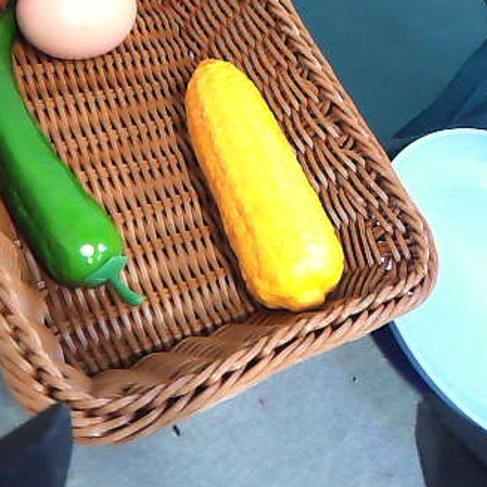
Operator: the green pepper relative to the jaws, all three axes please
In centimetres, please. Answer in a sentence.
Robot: Measured from the fingertips in the gripper frame, the green pepper lies 8.8cm left, 0.2cm up and 16.6cm forward.
